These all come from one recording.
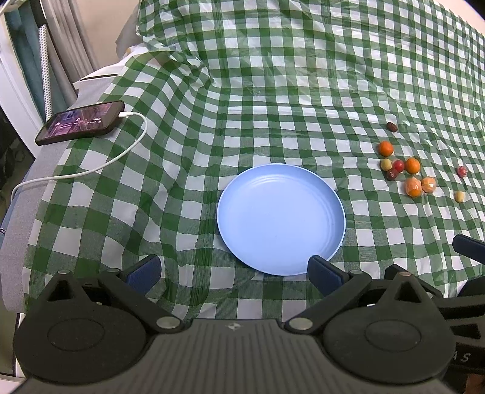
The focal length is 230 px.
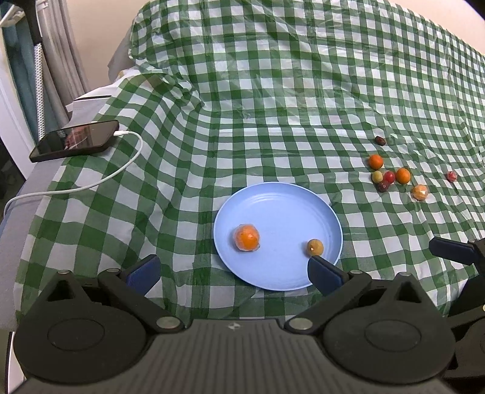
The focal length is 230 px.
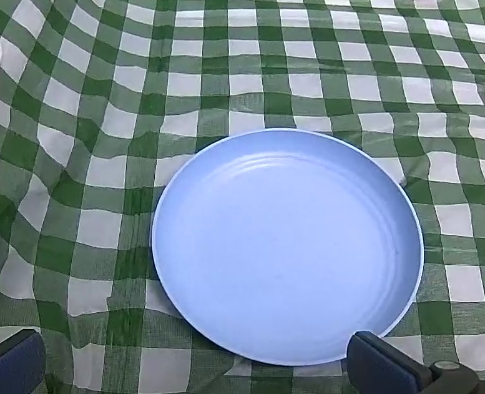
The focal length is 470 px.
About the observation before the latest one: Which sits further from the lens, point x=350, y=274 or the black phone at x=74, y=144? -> the black phone at x=74, y=144
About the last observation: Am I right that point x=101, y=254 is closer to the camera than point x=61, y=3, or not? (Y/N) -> Y
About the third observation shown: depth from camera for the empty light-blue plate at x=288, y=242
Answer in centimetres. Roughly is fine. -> The camera is 35 cm from the empty light-blue plate at x=288, y=242.
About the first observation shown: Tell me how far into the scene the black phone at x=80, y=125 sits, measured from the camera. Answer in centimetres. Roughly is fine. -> Looks like 26 cm.
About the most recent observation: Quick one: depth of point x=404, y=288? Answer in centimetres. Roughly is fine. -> 31 cm or so.
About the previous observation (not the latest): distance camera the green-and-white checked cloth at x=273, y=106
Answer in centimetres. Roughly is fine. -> It's roughly 58 cm from the lens.
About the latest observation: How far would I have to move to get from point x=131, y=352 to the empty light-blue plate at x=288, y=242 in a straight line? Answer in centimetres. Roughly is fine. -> It's about 14 cm.
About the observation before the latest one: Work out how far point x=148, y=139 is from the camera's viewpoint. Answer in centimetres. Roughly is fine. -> That's 38 cm.
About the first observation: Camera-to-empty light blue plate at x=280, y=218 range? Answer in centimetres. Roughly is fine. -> Maybe 35 cm.
